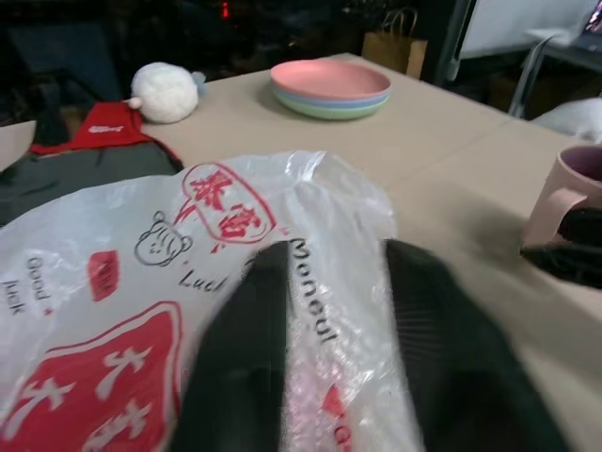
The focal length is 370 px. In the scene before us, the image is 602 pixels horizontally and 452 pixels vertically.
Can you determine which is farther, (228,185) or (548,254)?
(548,254)

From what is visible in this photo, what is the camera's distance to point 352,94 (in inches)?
22.73

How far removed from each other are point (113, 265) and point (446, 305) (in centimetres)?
12.9

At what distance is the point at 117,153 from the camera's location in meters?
0.413

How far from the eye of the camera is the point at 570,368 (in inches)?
9.81

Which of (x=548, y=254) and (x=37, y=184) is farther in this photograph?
(x=37, y=184)

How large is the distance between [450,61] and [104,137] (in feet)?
3.781

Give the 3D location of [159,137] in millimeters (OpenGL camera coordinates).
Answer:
(-180, 113, -474)

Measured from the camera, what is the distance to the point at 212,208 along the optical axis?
155mm

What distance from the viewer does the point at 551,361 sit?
25.3 centimetres

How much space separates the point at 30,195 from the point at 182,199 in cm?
26.7

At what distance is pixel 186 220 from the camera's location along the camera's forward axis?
0.512ft

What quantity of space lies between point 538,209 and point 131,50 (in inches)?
35.70

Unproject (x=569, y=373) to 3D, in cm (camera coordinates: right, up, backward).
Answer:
(18.1, -9.9, -24.7)

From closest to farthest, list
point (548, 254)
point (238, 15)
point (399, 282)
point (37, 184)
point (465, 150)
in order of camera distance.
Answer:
point (399, 282), point (548, 254), point (37, 184), point (465, 150), point (238, 15)

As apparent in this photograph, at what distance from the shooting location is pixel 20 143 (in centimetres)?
43.8

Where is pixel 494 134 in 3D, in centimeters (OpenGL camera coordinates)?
(28.7, 13.7, -54.8)

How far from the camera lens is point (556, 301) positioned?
0.294 m

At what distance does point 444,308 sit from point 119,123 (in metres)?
0.486

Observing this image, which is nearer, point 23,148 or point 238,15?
point 23,148

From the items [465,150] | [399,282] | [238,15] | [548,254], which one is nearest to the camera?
[399,282]

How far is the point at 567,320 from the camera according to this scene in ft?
0.918

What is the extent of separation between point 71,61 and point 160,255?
0.909m
